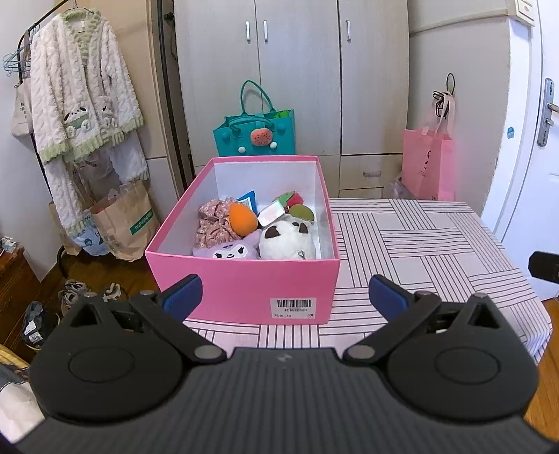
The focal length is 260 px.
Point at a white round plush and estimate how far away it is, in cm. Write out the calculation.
Location: (288, 241)
Opposite edges: (260, 238), (312, 238)
Size in the image = 312 - 260 = 52 px
True size ≈ 6.9 cm
Depth = focal length × true size / size in the image = 260 × 6.9 / 52 = 34.5 cm
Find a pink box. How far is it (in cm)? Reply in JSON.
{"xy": [241, 290], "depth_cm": 26.3}
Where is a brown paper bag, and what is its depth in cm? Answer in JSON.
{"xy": [126, 222], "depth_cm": 108.4}
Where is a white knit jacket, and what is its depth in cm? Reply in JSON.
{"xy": [84, 103], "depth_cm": 72.9}
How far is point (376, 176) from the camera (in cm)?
128.5
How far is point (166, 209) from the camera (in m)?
1.432
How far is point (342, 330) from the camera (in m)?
0.288
